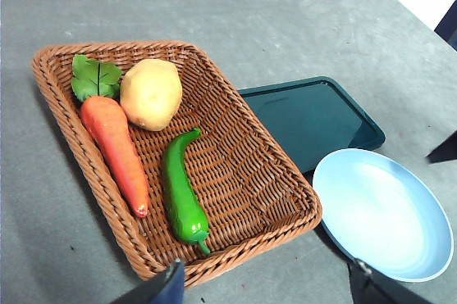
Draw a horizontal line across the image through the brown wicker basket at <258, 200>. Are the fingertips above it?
Nope.
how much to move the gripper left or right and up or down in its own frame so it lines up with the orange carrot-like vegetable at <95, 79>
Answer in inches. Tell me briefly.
You'd move 6.9 inches left and 2.0 inches up.
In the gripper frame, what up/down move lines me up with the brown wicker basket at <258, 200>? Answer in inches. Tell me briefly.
You'd move 3.1 inches down.
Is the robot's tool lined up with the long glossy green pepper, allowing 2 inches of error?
nope
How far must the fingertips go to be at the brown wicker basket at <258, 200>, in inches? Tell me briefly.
Approximately 11.4 inches.
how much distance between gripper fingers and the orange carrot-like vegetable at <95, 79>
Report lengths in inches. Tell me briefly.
13.2 inches away.
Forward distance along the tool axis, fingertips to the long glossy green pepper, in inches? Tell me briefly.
Still 7.6 inches.
